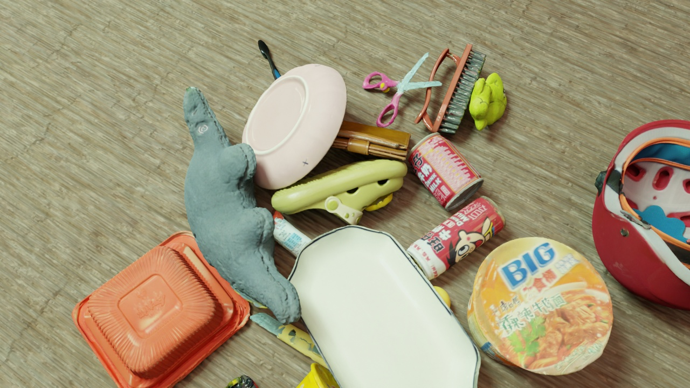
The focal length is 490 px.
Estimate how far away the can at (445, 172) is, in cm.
68.7
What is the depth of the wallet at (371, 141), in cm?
69.4
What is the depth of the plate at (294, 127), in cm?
67.8
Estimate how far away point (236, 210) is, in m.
0.591
